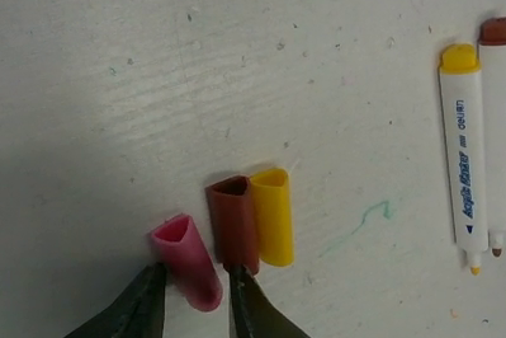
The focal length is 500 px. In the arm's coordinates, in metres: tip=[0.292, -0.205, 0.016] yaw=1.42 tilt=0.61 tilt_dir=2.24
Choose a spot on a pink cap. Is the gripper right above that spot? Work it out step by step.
Pink cap: at (179, 244)
Spot straight below the gripper: (202, 271)
Error right in the picture ≈ -0.008 m
Error up in the picture ≈ 0.011 m
Picture right, in the arm's axes = (cos(yaw), sin(yaw)) = (cos(1.42), sin(1.42)) = (0.150, 0.989)
Picture up, in the arm's axes = (-sin(yaw), cos(yaw)) = (-0.989, 0.150)
Move = error right × picture right + error up × picture up = -0.008 × (0.150, 0.989) + 0.011 × (-0.989, 0.150) = (-0.012, -0.006) m
Target = tip + move = (0.292, -0.205) + (-0.012, -0.006) = (0.280, -0.211) m
Distance to move = √((-0.012)² + (-0.006)²) = 0.013 m
Lined up (within 0.02 m)? 0.013 < 0.02, so yes
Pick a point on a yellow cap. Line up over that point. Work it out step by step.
Yellow cap: at (458, 59)
Spot straight below the gripper: (202, 271)
Error right in the picture ≈ 0.096 m
Error up in the picture ≈ 0.056 m
Picture right, in the arm's axes = (cos(yaw), sin(yaw)) = (cos(1.42), sin(1.42)) = (0.150, 0.989)
Picture up, in the arm's axes = (-sin(yaw), cos(yaw)) = (-0.989, 0.150)
Move = error right × picture right + error up × picture up = 0.096 × (0.150, 0.989) + 0.056 × (-0.989, 0.150) = (-0.041, 0.103) m
Target = tip + move = (0.292, -0.205) + (-0.041, 0.103) = (0.251, -0.102) m
Distance to move = √((-0.041)² + 0.103²) = 0.111 m
Lined up before moving (within 0.02 m)? 0.111 ≥ 0.02, so no
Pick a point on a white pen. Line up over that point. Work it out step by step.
White pen: at (460, 84)
Spot straight below the gripper: (202, 271)
Error right in the picture ≈ 0.097 m
Error up in the picture ≈ 0.048 m
Picture right, in the arm's axes = (cos(yaw), sin(yaw)) = (cos(1.42), sin(1.42)) = (0.150, 0.989)
Picture up, in the arm's axes = (-sin(yaw), cos(yaw)) = (-0.989, 0.150)
Move = error right × picture right + error up × picture up = 0.097 × (0.150, 0.989) + 0.048 × (-0.989, 0.150) = (-0.033, 0.103) m
Target = tip + move = (0.292, -0.205) + (-0.033, 0.103) = (0.259, -0.102) m
Distance to move = √((-0.033)² + 0.103²) = 0.108 m
Lined up before moving (within 0.02 m)? 0.108 ≥ 0.02, so no
